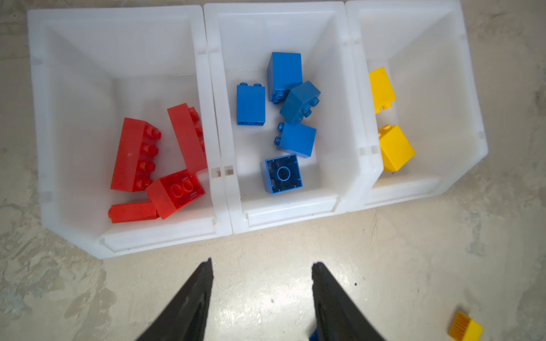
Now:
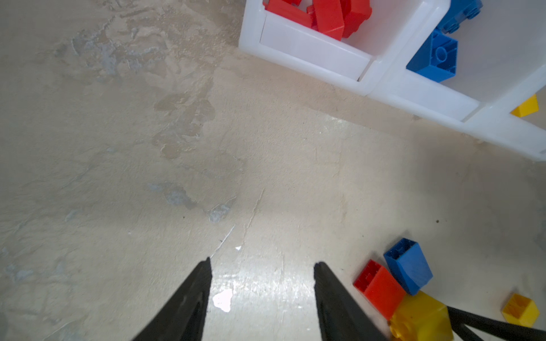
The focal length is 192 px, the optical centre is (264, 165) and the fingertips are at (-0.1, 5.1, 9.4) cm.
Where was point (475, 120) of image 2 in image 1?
[342, 207]
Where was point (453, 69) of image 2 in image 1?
[299, 182]
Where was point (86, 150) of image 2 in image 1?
out of view
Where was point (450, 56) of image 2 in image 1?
[294, 170]
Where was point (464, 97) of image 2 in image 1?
[319, 199]
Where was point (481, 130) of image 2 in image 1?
[355, 208]
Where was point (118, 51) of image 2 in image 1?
[20, 288]
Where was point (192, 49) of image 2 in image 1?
[78, 253]
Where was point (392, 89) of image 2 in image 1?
[248, 225]
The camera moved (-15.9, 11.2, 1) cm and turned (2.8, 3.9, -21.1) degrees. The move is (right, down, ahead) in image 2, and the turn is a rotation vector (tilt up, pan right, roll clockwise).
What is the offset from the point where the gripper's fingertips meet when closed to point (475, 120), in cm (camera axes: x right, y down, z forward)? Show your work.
Match in image 1: (342, 207)
Lens distortion: small
Without the rotation = (342, 207) rotated by (-2.8, -3.9, 21.1) degrees = (307, 239)
Shift in x = 307 − 475 = -168 px
Pixels from centre = 307 − 264 = 43 px
Depth = (focal length × move right − pixels from centre × move ahead) / shift = (192 × (-15.9) − 43 × 1) / (-168) = (-3052.8 − 43) / (-168) = -3095.8 / (-168) = 18.4 cm
Right of the camera ≈ 20.4 cm
Down from the camera ≈ -4.0 cm
Offset = (right, down, depth) − fingertips = (20.4, -4.0, 18.4) − (-0.1, 5.1, 9.4) = (20.5, -9.1, 9.0) cm
Would closing now pinch that exact spot? no
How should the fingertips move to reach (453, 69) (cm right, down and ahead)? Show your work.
Match in image 1: (299, 182)
Lens distortion: small
Without the rotation = (299, 182) rotated by (-2.8, -3.9, 21.1) degrees = (276, 200)
Shift in x = 276 − 453 = -177 px
Pixels from centre = 276 − 264 = 12 px
Depth = (focal length × move right − pixels from centre × move ahead) / shift = (192 × (-15.9) − 12 × 1) / (-177) = (-3052.8 − 12) / (-177) = -3064.8 / (-177) = 17.3 cm
Right of the camera ≈ 17.1 cm
Down from the camera ≈ -8.1 cm
Offset = (right, down, depth) − fingertips = (17.1, -8.1, 17.3) − (-0.1, 5.1, 9.4) = (17.2, -13.2, 7.9) cm
Would closing now pinch that exact spot? no
